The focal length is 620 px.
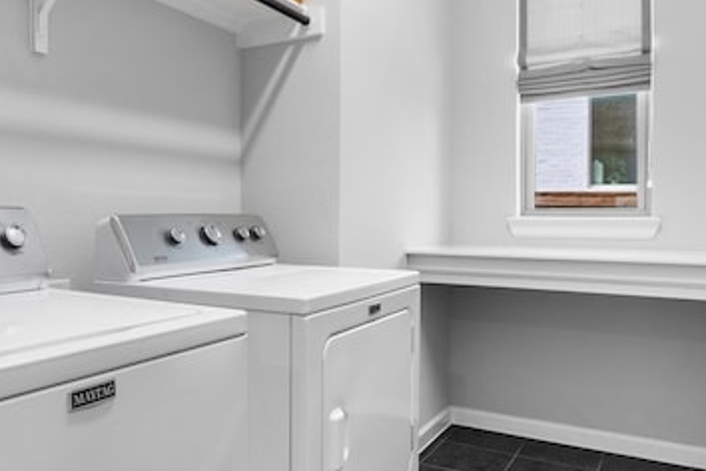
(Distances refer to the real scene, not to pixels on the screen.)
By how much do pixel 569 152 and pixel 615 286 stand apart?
907 millimetres

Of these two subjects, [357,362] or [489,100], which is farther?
[489,100]

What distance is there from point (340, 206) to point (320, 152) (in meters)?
0.20

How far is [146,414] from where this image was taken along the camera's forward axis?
0.86m

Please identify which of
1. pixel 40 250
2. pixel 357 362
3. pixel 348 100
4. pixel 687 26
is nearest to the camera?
pixel 40 250

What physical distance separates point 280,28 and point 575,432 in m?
2.20

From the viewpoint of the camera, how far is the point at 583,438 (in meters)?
2.99

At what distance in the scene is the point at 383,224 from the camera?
96.9 inches

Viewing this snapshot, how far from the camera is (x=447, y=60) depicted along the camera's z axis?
318cm

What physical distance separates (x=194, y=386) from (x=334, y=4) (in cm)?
155

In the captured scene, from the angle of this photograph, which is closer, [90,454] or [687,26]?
[90,454]

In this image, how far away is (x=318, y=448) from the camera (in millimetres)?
1339

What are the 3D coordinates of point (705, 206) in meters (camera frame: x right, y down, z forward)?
(1.44, -0.13, 2.85)

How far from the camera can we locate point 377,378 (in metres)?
1.59

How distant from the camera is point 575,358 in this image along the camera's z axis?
9.90ft

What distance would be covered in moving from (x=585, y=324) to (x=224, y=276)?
1933mm

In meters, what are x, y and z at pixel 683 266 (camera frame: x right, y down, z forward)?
(1.12, 0.10, 2.35)

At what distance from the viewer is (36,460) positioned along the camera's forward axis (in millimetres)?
701

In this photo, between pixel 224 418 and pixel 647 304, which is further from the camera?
pixel 647 304

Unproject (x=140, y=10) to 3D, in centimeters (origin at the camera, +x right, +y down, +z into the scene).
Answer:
(-63, -66, 175)

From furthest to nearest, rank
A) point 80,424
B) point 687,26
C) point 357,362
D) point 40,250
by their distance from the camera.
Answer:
point 687,26, point 357,362, point 40,250, point 80,424

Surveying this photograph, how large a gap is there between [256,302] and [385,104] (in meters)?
1.35

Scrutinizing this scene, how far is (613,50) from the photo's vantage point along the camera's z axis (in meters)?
2.99
